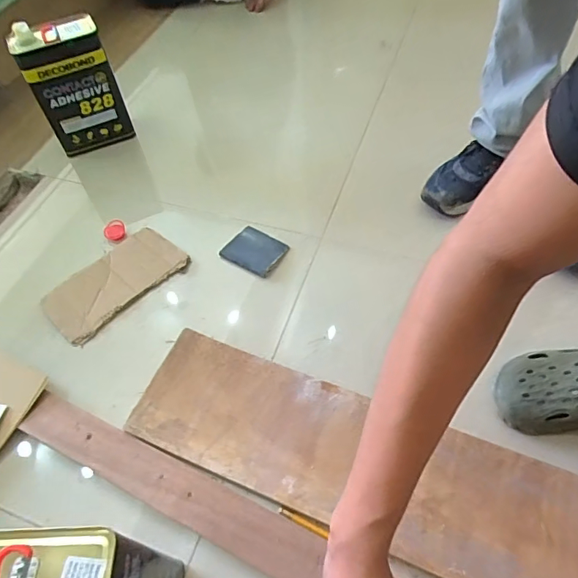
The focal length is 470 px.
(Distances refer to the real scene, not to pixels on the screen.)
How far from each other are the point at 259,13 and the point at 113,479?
1512 millimetres

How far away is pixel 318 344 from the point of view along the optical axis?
0.762m

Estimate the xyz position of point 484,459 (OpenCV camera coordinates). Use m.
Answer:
(0.264, 0.231, 0.635)

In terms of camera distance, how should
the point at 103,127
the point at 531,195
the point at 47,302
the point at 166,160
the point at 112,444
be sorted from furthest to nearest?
the point at 166,160
the point at 103,127
the point at 47,302
the point at 112,444
the point at 531,195

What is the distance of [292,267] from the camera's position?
0.891 metres

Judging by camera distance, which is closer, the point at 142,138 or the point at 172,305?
the point at 172,305

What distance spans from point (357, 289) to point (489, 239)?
1.813 feet

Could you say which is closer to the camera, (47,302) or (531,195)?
(531,195)

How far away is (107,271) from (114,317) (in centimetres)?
10.2

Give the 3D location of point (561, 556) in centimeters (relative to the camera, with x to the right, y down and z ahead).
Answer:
(32.5, 32.0, 56.1)

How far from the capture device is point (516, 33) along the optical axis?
71.4 centimetres

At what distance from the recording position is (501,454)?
2.092ft

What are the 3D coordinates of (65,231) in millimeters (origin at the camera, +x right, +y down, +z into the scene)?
(-474, -122, 983)

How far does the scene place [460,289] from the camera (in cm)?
27.9

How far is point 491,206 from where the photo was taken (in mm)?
265

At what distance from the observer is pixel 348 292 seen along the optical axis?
2.662 feet

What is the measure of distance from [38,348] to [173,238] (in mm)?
676

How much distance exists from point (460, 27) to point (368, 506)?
1.348 meters

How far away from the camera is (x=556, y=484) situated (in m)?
0.612

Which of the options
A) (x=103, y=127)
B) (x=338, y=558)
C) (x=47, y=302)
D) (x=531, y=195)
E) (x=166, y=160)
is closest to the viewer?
(x=531, y=195)

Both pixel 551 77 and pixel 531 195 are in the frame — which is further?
pixel 551 77

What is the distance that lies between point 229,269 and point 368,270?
0.846ft

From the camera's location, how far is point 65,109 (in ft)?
3.359
